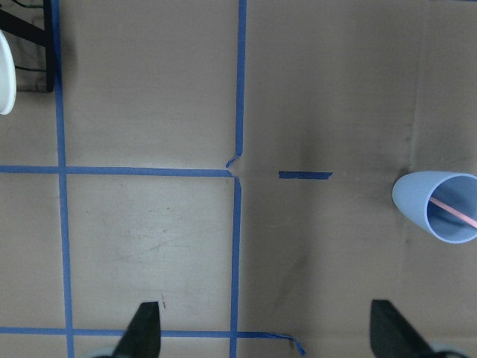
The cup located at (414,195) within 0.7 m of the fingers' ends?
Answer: yes
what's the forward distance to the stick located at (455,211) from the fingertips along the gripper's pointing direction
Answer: 250 mm
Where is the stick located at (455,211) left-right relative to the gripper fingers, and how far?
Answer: 243 mm right
